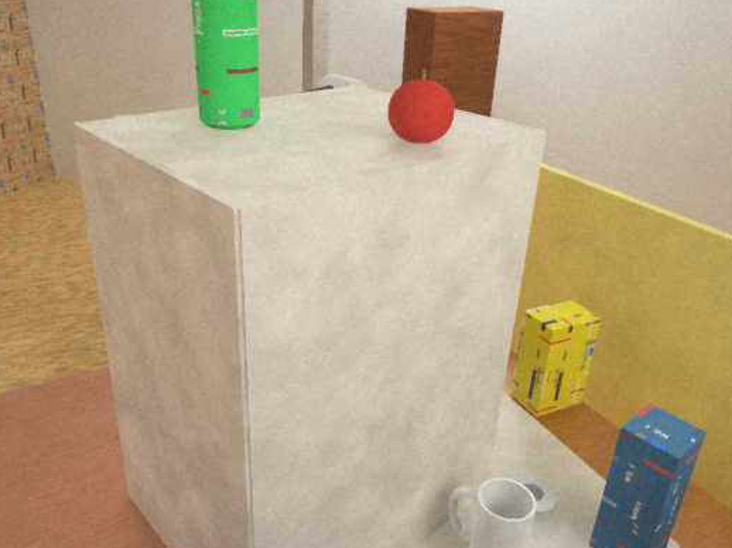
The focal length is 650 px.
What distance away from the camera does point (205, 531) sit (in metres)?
0.678

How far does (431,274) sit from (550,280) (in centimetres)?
71.8

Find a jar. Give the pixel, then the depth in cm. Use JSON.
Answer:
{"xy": [226, 50], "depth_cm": 60.5}

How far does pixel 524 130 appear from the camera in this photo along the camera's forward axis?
0.690 meters

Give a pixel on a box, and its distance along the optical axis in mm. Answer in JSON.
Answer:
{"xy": [554, 356], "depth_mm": 1019}

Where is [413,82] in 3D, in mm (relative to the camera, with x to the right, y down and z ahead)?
(44, -178, 602)

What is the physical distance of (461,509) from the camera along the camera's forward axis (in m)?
0.878

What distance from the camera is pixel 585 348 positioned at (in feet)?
3.430

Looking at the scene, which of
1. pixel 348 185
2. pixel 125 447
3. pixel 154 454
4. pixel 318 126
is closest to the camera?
pixel 348 185

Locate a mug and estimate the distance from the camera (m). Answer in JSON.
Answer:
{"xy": [496, 534], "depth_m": 0.732}

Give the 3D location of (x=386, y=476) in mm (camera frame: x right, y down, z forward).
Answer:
(22, 222, 715)

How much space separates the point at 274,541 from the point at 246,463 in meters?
0.111

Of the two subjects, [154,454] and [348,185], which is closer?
[348,185]

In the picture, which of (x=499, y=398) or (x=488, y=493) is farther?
(x=499, y=398)

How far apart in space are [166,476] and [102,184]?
1.094ft

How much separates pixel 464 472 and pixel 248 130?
0.508 metres

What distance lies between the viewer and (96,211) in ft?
2.165

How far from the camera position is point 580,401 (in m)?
1.101

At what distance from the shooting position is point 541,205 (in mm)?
1270

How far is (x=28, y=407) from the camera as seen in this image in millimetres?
1021
